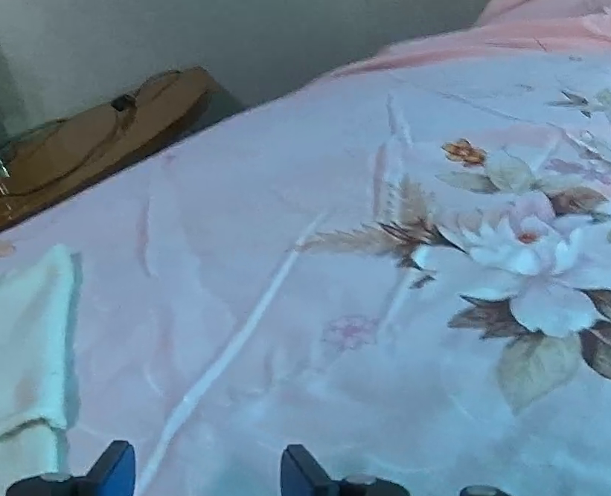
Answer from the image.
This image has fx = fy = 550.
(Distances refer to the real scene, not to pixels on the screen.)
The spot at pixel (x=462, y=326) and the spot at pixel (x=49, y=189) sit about 25.8 inches from each other.
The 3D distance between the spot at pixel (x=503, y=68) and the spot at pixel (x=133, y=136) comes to 21.7 inches.
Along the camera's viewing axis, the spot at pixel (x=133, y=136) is 31.5 inches out.
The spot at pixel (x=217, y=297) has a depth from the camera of 10.8 inches.
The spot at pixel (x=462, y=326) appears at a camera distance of 8.8 inches.
